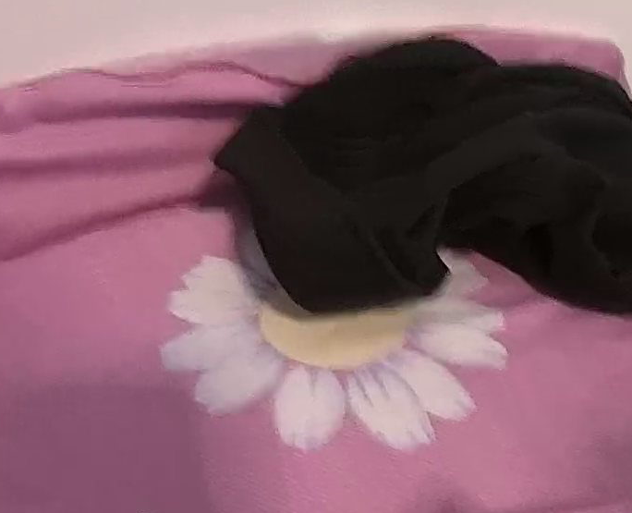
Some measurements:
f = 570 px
<question>What is the true 3D distance from the surface at <96, 83> to the surface at <73, 174>? Reply in plain English.</question>
<answer>Roughly 58 millimeters.</answer>
<question>Find the depth of the surface at <470, 60>. Reply in plain English.</question>
<answer>Roughly 355 millimeters.</answer>
<question>Please tell me the depth of the surface at <236, 55> as seen from the camera. Reply in plain English.</question>
<answer>Maybe 333 millimeters.</answer>
